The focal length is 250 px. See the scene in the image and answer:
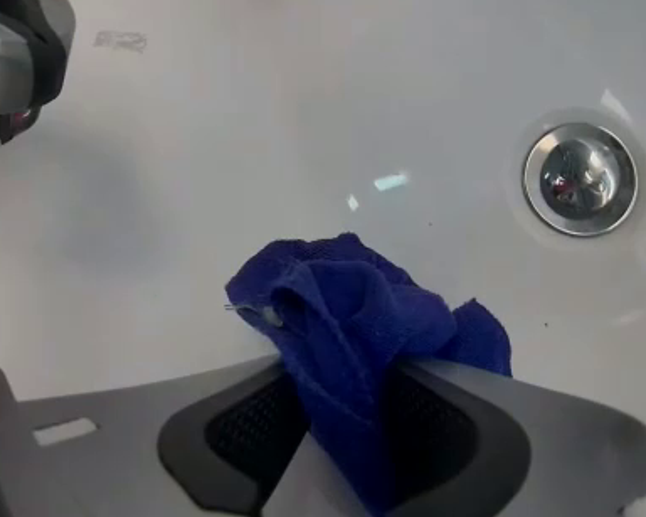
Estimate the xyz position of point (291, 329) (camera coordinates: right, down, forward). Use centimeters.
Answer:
(-1.3, 2.9, 10.2)

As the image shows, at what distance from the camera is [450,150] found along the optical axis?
0.156 meters

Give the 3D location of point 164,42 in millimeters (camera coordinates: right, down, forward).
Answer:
(-188, -234, 206)

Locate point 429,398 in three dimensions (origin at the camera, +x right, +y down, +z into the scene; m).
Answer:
(0.033, 0.046, 0.073)

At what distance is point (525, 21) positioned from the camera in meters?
0.101

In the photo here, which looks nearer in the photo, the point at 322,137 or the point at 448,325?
the point at 448,325

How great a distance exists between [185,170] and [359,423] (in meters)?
0.223

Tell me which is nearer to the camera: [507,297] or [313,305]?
[313,305]

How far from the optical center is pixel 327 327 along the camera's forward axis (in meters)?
0.098

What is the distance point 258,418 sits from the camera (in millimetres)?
77

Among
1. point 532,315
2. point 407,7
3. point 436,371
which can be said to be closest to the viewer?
point 436,371

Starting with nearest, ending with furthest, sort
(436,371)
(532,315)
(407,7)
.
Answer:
1. (436,371)
2. (532,315)
3. (407,7)

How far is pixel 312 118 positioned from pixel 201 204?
5.00 inches

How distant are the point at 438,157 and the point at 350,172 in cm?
7.1

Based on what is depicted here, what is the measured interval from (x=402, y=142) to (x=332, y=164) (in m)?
0.062

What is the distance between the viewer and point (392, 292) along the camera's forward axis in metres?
0.104

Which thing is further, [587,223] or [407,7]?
[407,7]

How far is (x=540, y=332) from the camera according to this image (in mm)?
116

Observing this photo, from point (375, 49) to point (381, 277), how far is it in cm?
22.4

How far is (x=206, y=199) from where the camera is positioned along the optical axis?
0.202m

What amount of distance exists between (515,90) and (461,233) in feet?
0.353

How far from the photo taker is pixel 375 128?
0.196 m

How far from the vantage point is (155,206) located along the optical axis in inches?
8.07
